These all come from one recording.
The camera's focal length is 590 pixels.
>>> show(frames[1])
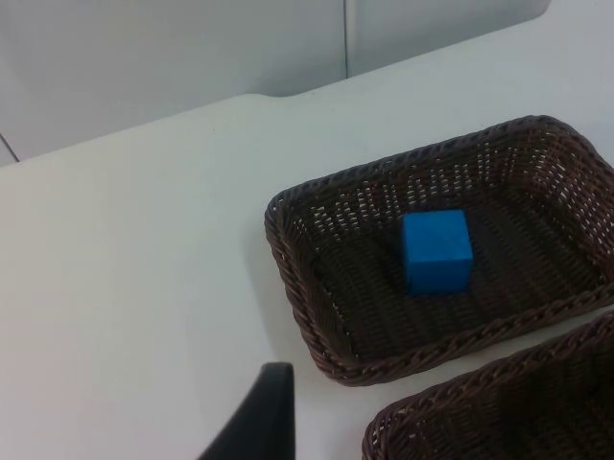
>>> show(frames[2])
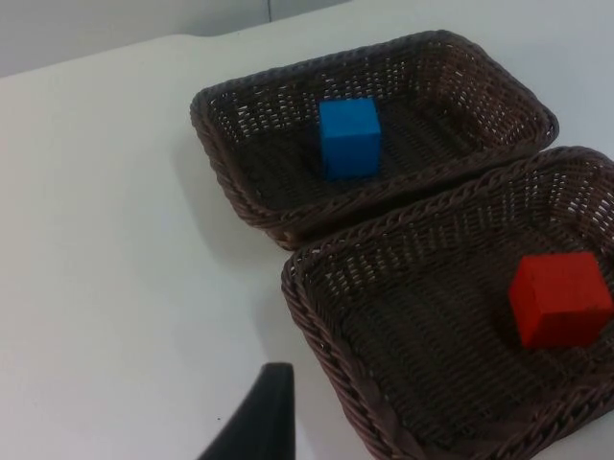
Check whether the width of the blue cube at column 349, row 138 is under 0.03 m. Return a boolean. false
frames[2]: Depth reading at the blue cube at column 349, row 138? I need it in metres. 0.505 m
